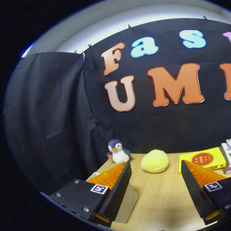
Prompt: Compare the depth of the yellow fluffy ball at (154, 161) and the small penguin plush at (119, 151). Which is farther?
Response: the small penguin plush

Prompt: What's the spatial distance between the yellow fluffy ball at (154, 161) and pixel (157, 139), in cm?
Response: ~30.5 centimeters

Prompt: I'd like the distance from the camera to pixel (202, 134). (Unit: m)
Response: ~0.516 meters

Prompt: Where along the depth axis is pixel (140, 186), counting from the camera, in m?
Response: ~0.424 meters

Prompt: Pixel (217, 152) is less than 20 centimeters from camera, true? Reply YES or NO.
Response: NO

